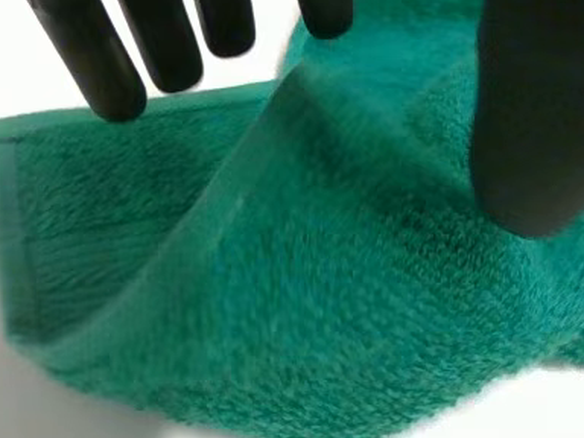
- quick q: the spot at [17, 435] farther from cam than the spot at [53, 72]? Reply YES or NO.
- NO
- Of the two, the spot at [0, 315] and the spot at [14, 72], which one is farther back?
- The spot at [14, 72]
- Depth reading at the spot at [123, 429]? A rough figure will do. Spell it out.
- One hundred thirty-nine millimetres
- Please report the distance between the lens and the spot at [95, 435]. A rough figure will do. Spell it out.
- One hundred thirty-six millimetres
